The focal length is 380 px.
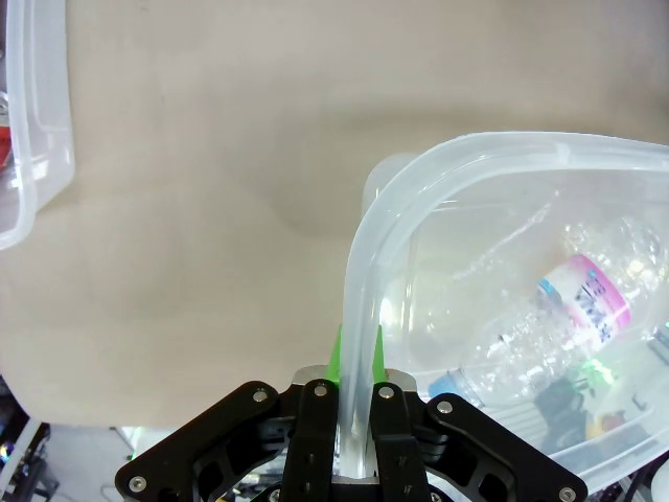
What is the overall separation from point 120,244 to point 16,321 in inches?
7.46

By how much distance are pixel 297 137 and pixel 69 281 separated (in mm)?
255

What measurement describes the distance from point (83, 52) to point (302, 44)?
18.2cm

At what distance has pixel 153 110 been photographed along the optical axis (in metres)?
0.256

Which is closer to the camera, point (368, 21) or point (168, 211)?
point (368, 21)

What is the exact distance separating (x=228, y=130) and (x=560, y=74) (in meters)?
0.294

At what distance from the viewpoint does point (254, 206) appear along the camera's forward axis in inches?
11.66

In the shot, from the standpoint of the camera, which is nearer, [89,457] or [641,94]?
[641,94]

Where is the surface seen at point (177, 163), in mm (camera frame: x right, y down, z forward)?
(-124, -73, 275)

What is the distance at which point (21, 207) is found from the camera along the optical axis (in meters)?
0.174

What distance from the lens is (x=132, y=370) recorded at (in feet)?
1.141

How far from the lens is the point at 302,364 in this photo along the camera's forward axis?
0.362 m

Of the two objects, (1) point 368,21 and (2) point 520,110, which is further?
(2) point 520,110

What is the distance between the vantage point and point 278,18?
0.787 feet

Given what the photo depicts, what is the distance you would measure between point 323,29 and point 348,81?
44 millimetres

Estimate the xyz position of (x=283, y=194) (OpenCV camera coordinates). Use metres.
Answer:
(-0.040, -0.049, 0.295)

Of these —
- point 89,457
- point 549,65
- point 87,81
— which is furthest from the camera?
point 89,457

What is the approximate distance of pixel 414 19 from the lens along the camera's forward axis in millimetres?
248

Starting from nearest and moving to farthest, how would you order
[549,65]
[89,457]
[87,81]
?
[87,81] → [549,65] → [89,457]

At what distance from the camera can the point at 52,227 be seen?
0.920 ft

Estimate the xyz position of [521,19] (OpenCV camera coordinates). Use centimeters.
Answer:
(15.9, -20.2, 25.1)

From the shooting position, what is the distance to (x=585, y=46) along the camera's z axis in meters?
0.261

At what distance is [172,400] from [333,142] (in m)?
0.311
